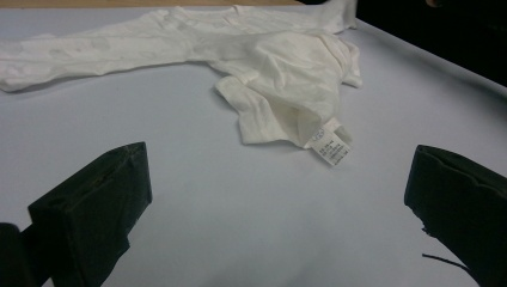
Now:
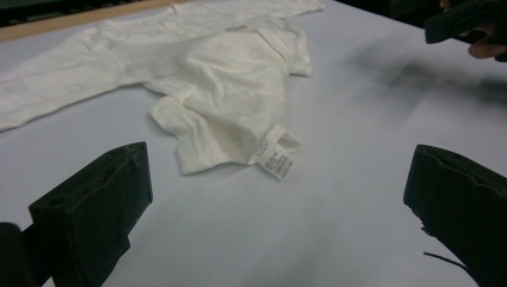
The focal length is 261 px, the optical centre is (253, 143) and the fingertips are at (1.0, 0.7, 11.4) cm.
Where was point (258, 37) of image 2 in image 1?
[320, 42]
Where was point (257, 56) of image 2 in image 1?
[317, 58]
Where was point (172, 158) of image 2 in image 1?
[233, 129]
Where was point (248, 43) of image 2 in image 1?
[310, 45]
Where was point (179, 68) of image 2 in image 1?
[246, 54]
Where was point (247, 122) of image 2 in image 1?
[313, 106]
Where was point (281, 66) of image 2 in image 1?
[338, 71]
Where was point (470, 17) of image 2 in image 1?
out of view
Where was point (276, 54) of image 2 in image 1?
[334, 59]
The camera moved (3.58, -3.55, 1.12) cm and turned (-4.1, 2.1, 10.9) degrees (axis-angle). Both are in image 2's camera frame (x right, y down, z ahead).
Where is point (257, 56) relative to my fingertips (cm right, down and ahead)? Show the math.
Same point in image 1: (317, 58)
Lens distortion: small
Without the rotation = (317, 58) rotated by (4.1, -2.1, -10.9) degrees = (289, 28)
Parallax in x = 289 - 257 = 32 px
Pixels from centre = 289 - 253 = 36 px
Depth = (focal length * move right - pixels from centre * move ahead) / parallax = (261 * 3.58 - 36 * 1.12) / 32 = (934.38 - 40.32) / 32 = 894.06 / 32 = 27.9 cm
Right of the camera = (x - centre x) * depth / focal length = (257 - 253) * 27.9 / 261 = 0.4 cm
Down from the camera = (y - centre y) * depth / focal length = (56 - 143) * 27.9 / 261 = -9.3 cm
From the fingertips = (right, down, depth) - fingertips = (0.4, -9.3, 27.9) - (1.0, 0.7, 11.4) = (-0.6, -10.0, 16.5) cm
Would the fingertips close on that exact spot? no
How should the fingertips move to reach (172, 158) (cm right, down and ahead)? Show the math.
Same point in image 1: (233, 129)
Lens distortion: small
Without the rotation = (233, 129) rotated by (4.1, -2.1, -10.9) degrees = (219, 115)
Parallax in x = 219 - 172 = 47 px
Pixels from centre = 219 - 253 = -34 px
Depth = (focal length * move right - pixels from centre * move ahead) / parallax = (261 * 3.58 - (-34) * 1.12) / 47 = (934.38 - (-38.08)) / 47 = 972.46 / 47 = 20.7 cm
Right of the camera = (x - centre x) * depth / focal length = (172 - 253) * 20.7 / 261 = -6.4 cm
Down from the camera = (y - centre y) * depth / focal length = (158 - 143) * 20.7 / 261 = 1.2 cm
From the fingertips = (right, down, depth) - fingertips = (-6.4, 1.2, 20.7) - (1.0, 0.7, 11.4) = (-7.4, 0.5, 9.3) cm
Would the fingertips close on that exact spot? no
